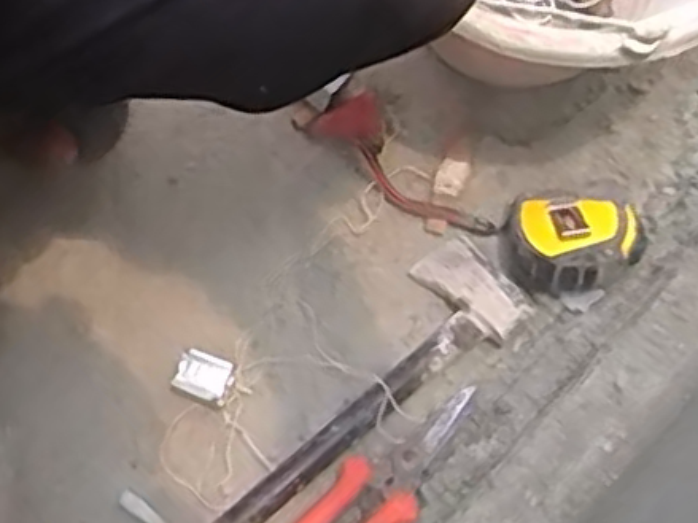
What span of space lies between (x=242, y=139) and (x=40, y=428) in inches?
9.59

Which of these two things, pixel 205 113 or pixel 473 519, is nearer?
pixel 473 519

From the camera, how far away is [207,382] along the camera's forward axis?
568 mm

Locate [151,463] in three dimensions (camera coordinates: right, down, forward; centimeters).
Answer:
(-12.7, 13.1, 57.7)

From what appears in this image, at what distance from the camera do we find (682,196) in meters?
0.646

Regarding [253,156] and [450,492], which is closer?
[450,492]

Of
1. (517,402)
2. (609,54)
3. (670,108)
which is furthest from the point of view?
(670,108)

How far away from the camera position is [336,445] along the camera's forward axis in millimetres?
564

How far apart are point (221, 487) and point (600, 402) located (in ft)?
0.771

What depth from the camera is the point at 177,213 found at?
62.3 centimetres

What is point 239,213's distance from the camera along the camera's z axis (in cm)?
62.9

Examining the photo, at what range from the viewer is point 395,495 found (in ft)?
1.824

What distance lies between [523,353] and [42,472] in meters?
0.322

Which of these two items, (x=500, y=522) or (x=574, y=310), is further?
(x=574, y=310)

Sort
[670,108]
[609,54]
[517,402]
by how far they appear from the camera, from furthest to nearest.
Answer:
[670,108] > [517,402] > [609,54]

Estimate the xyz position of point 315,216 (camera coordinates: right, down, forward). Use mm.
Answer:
(-24, -31, 636)

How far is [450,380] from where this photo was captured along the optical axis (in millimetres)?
606

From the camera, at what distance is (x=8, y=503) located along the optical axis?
1.827ft

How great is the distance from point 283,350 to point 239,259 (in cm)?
7.0

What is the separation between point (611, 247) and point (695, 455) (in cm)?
15.2

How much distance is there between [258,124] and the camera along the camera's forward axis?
25.51 inches

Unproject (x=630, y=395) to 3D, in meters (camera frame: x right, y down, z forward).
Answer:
(0.163, 0.079, 0.563)

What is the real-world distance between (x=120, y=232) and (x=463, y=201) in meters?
0.239
